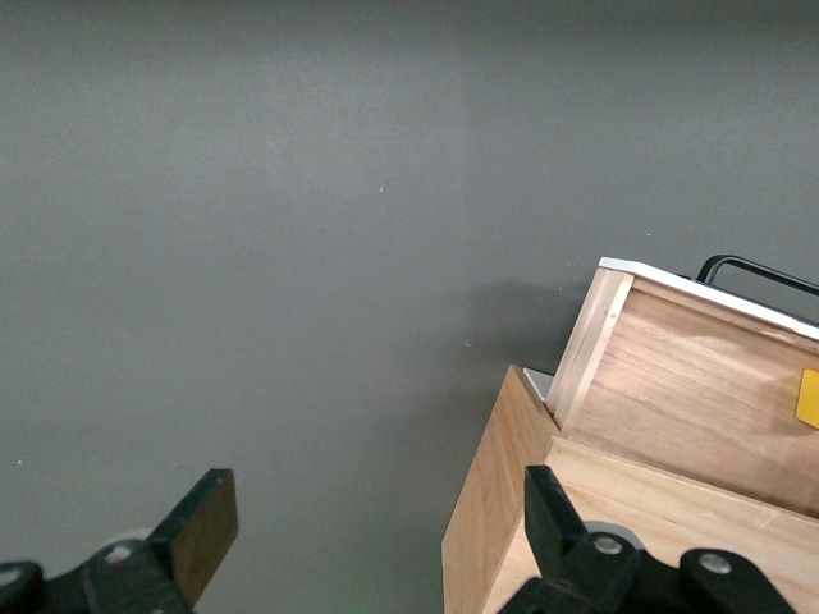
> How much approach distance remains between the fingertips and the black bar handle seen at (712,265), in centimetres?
26.3
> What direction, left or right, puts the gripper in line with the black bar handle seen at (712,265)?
right
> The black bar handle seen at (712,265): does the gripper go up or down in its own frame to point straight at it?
up
